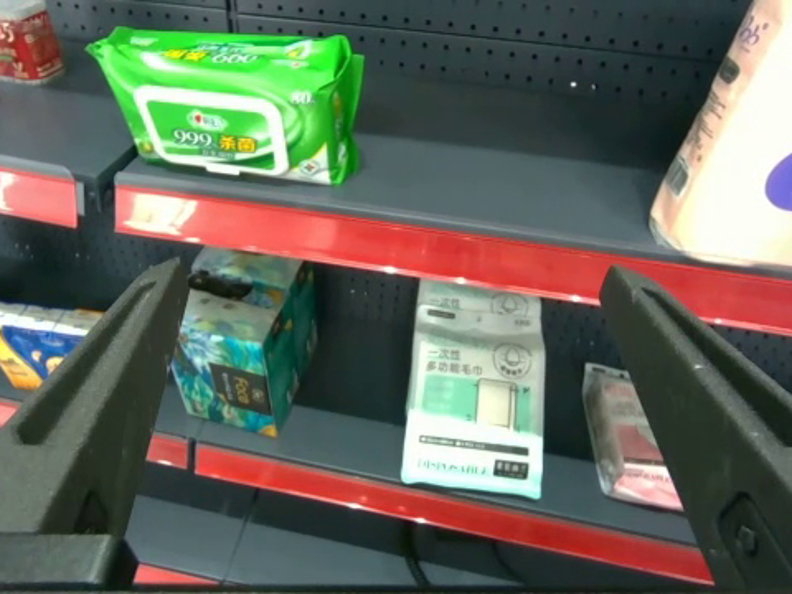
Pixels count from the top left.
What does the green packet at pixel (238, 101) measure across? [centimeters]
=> About 10 centimeters
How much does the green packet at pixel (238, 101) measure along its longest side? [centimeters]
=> About 17 centimeters
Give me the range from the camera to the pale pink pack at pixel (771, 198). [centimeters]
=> About 35 centimeters
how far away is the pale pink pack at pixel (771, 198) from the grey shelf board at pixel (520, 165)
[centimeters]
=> About 19 centimeters
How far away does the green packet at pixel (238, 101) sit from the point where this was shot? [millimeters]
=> About 378 millimeters
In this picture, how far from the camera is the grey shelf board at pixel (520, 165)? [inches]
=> About 19 inches
